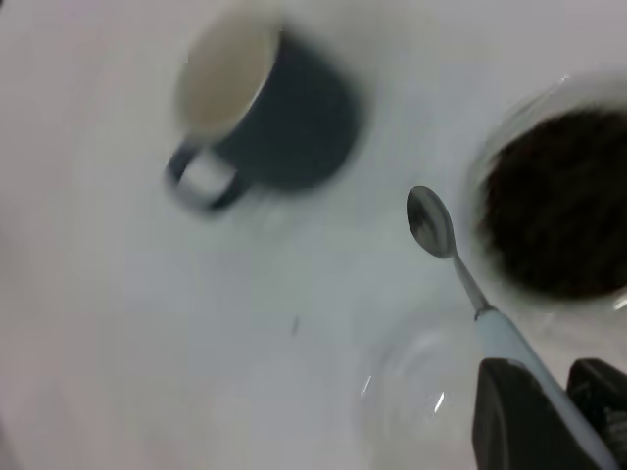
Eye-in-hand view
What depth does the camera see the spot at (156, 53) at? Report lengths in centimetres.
52.9 cm

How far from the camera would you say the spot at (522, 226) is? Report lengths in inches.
9.7 in

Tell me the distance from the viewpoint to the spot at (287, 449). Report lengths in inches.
13.8 in

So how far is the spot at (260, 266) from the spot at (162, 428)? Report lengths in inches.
5.3 in

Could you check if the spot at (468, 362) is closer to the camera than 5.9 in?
no

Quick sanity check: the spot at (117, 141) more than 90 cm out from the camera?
no

